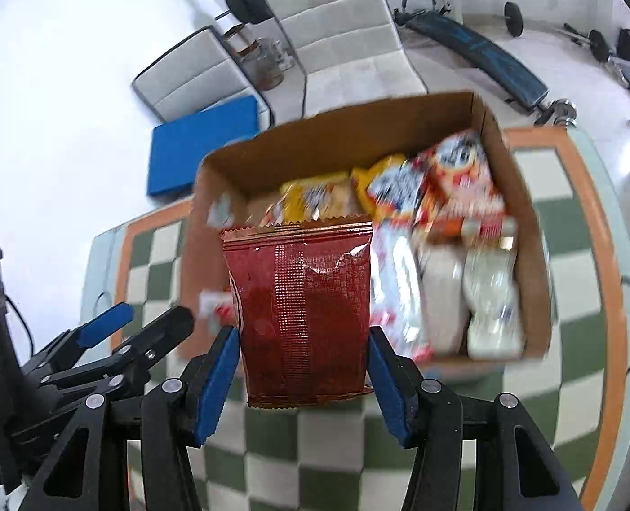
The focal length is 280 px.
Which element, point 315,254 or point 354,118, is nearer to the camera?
point 315,254

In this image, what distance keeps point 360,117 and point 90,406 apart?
0.301m

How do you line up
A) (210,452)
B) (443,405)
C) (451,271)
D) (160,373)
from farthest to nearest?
1. (160,373)
2. (210,452)
3. (451,271)
4. (443,405)

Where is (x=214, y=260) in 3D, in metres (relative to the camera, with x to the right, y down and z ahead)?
(-0.122, 0.006, 0.320)

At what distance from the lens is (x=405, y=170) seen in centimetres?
28.4

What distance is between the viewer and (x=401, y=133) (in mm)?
273

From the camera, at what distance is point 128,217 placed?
2.481 feet

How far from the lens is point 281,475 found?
0.268 meters

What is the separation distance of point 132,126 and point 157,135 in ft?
0.362

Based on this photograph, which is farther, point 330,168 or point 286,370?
point 330,168

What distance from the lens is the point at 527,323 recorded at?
0.577 ft

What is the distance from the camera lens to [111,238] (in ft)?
1.845

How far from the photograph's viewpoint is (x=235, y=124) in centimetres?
80.6

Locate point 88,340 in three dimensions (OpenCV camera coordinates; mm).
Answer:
(-164, 62, 145)

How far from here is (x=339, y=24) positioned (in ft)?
2.338

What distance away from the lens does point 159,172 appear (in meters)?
0.828

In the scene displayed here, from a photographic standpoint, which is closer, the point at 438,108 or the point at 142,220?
the point at 438,108

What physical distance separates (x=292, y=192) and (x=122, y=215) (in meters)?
0.730

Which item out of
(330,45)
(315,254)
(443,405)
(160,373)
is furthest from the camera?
(330,45)

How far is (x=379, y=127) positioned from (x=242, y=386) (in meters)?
0.352

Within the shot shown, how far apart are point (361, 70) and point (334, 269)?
0.994 metres

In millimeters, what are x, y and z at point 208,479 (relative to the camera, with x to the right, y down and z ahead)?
(-155, 338, 292)

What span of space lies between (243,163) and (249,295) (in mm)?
265
